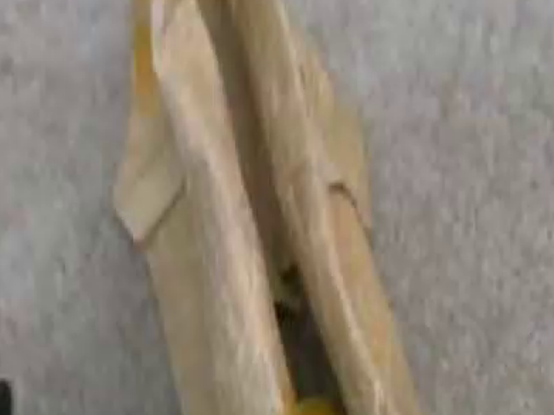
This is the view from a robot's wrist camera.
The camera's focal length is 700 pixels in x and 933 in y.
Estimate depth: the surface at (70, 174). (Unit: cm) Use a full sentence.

From where the picture was taken, the surface at (70, 174) is about 21.6 cm away.

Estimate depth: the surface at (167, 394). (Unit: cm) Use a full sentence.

From where the picture was taken, the surface at (167, 394) is about 19.2 cm away.

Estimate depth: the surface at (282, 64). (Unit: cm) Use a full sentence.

From where the picture was taken, the surface at (282, 64) is about 18.5 cm away.

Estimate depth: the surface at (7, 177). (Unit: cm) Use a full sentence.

From where the picture was taken, the surface at (7, 177) is about 21.3 cm away.

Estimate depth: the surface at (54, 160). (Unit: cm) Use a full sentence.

From where the picture was taken, the surface at (54, 160) is about 21.8 cm away.

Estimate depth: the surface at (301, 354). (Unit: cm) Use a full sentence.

From where the picture was taken, the surface at (301, 354) is about 19.4 cm away.

